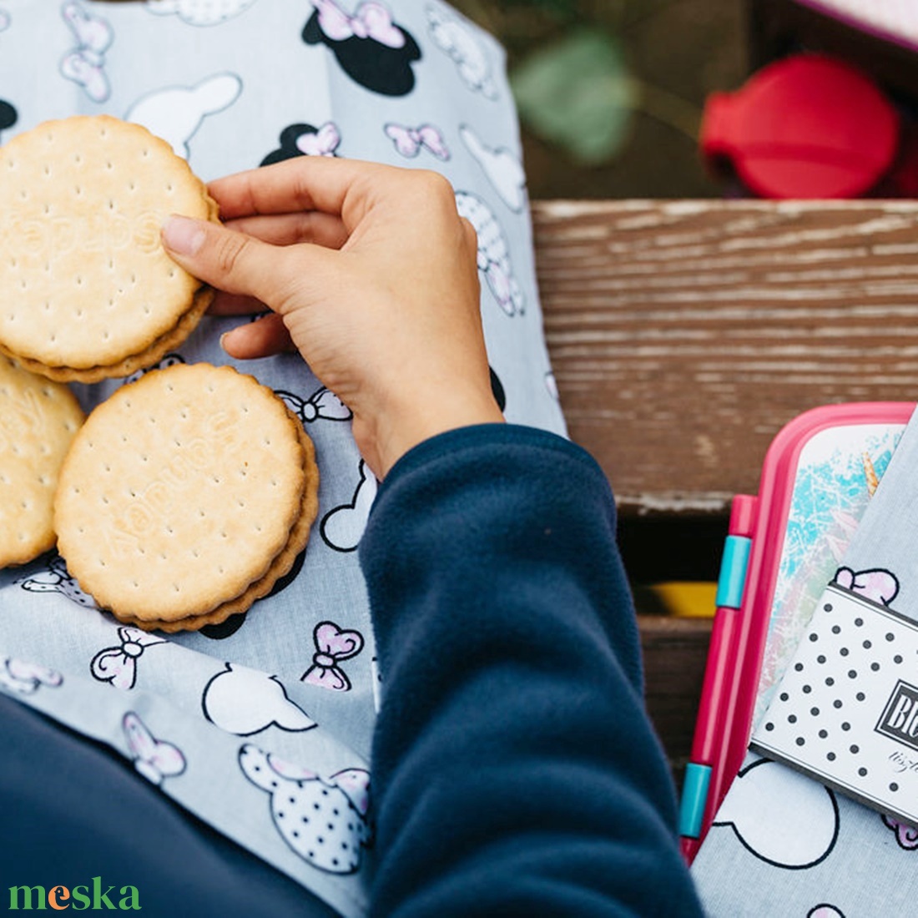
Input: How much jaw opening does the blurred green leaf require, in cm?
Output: Around 5.1 cm.
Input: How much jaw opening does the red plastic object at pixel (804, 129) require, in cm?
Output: Around 5.1 cm.
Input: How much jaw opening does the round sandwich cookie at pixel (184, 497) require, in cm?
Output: Around 6.5 cm.
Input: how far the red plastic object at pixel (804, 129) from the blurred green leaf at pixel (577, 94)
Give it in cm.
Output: Around 13.9 cm.
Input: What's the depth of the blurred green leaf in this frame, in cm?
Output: Around 62.0 cm.
